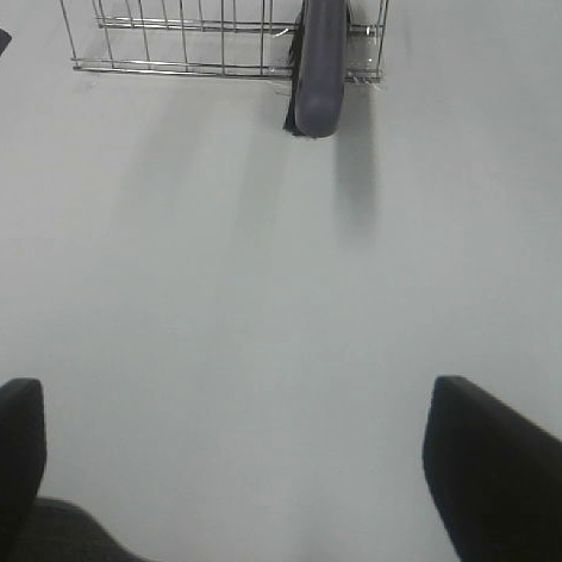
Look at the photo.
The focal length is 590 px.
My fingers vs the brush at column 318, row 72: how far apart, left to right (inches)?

Right: 2.2 inches

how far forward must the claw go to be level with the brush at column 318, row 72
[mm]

About 268 millimetres

